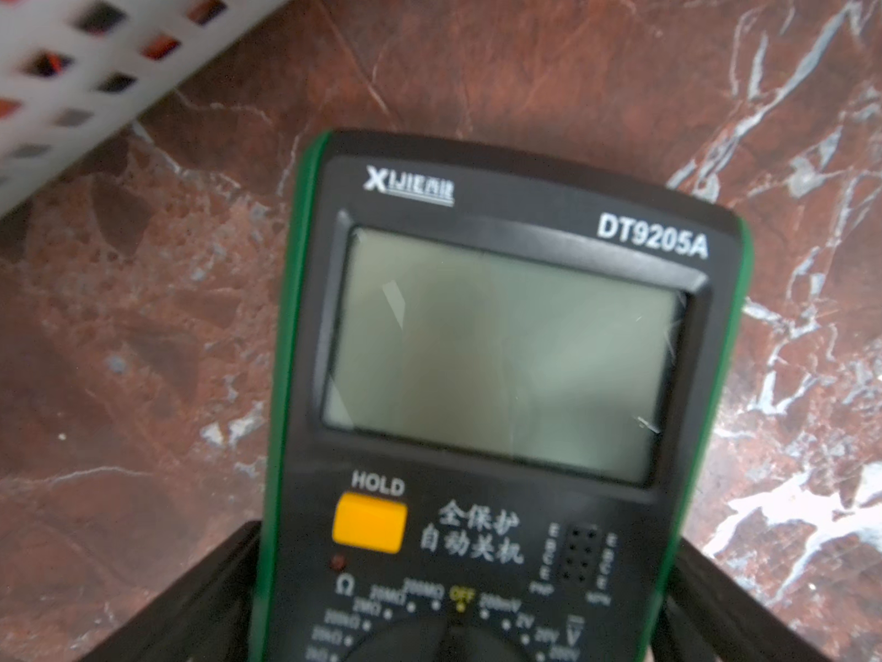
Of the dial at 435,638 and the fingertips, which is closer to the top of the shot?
the fingertips
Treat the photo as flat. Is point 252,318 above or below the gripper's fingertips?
above
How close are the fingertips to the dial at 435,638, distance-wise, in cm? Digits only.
2.8
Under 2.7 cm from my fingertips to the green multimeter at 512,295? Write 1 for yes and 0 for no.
0
